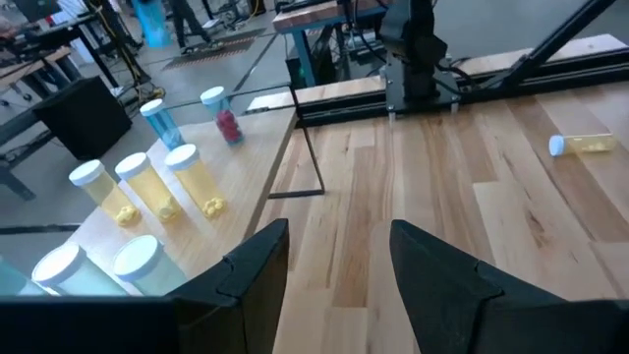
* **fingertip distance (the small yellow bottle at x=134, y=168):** 21.1 centimetres
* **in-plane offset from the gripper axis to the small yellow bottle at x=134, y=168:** left 15.5 centimetres, then down 2.2 centimetres
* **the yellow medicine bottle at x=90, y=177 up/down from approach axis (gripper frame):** down 3.4 centimetres
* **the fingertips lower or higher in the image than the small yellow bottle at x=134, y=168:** lower
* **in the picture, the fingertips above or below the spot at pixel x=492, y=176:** below
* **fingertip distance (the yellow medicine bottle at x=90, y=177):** 25.7 centimetres
